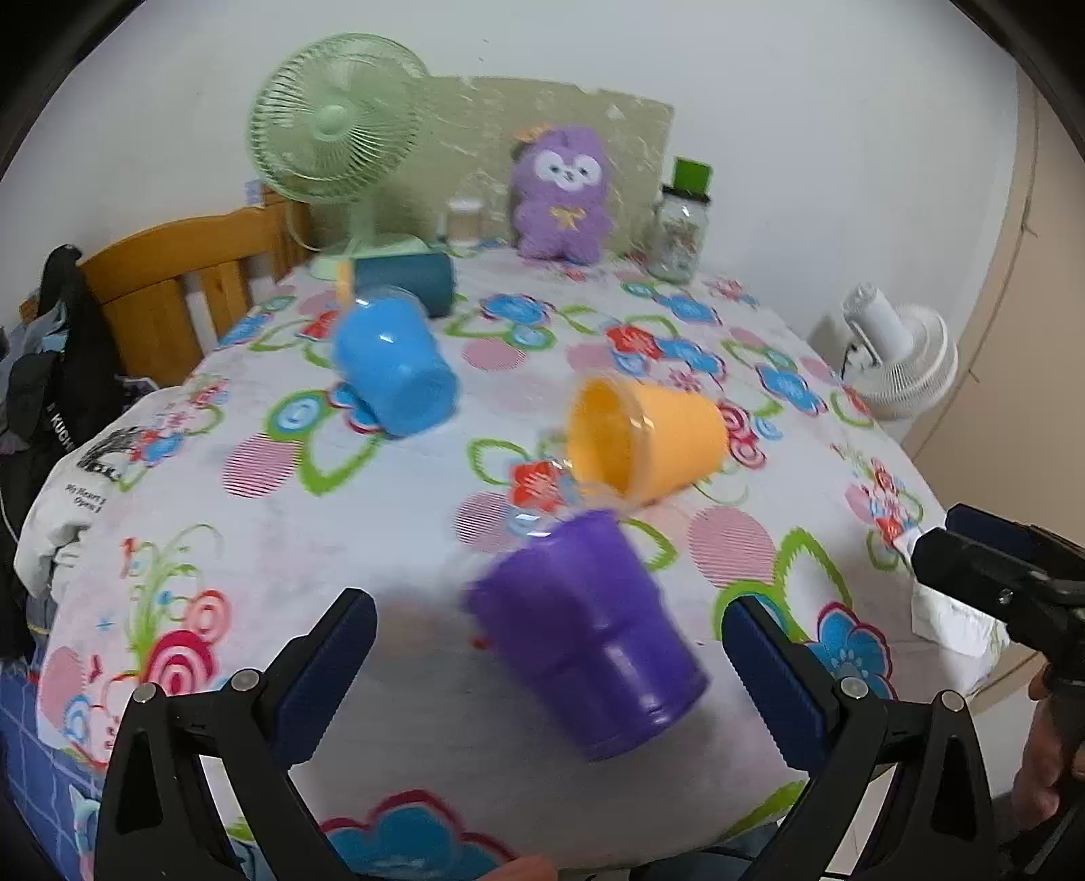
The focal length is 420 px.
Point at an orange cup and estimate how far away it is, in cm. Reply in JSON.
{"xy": [642, 438], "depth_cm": 17.8}
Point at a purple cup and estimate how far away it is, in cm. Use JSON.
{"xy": [570, 610], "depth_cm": 10.9}
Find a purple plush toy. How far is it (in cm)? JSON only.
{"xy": [559, 179], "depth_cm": 46.7}
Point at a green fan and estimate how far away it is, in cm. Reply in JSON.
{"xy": [329, 154], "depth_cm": 30.4}
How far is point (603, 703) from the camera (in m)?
0.103
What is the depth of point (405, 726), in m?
0.136
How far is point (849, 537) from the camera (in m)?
0.228
